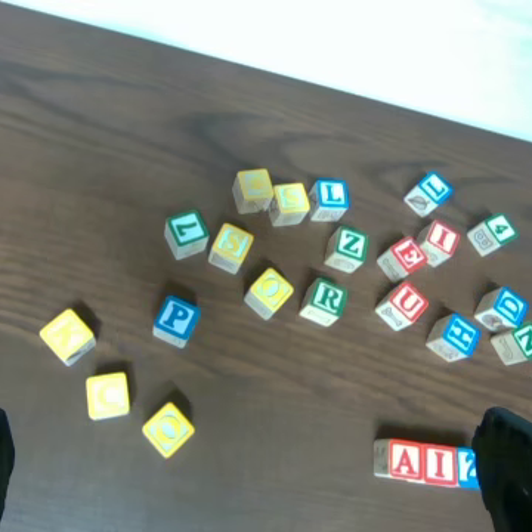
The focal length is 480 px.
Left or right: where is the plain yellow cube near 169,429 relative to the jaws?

Left, no doubt.

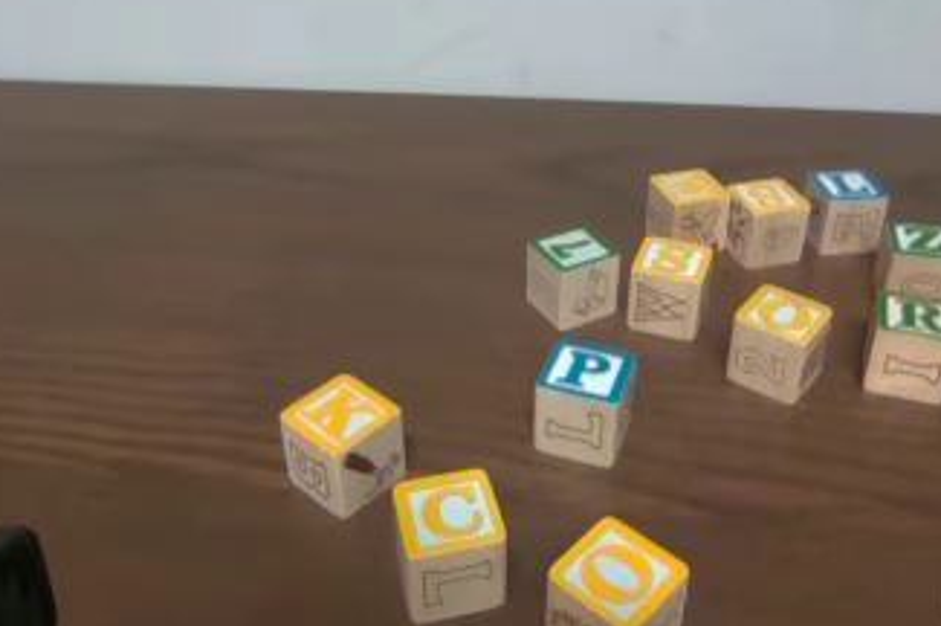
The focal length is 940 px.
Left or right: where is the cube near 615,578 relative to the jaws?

Right, no doubt.

